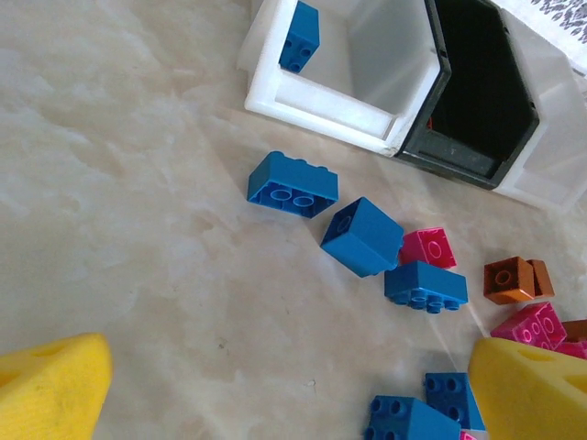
[request] Which do the jaws come closer to, the pink brick at (426, 248) or the loose orange brick at (509, 280)?
[reply] Closer one's the pink brick.
